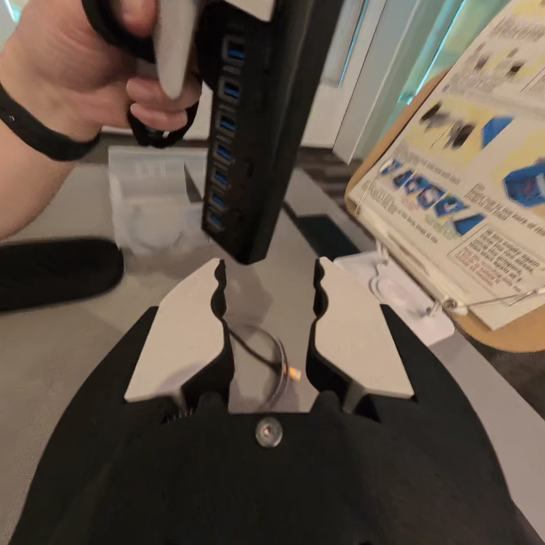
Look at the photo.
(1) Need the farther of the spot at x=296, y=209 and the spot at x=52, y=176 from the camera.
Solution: the spot at x=296, y=209
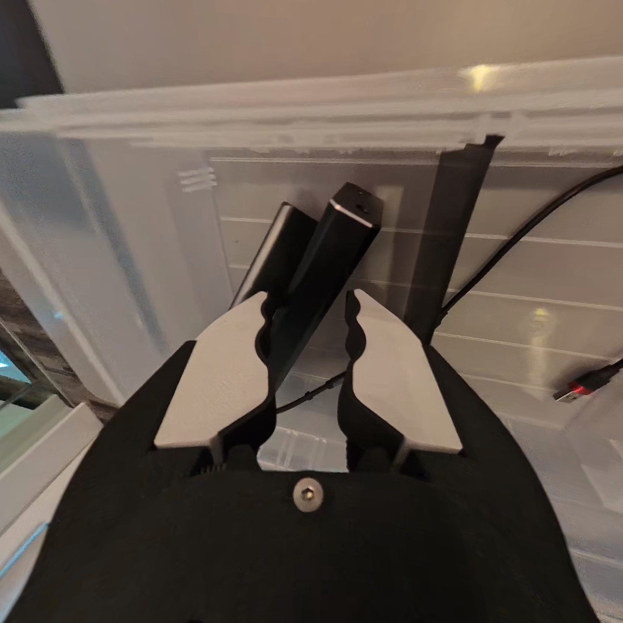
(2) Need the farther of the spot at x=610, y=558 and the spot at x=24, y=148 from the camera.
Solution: the spot at x=24, y=148
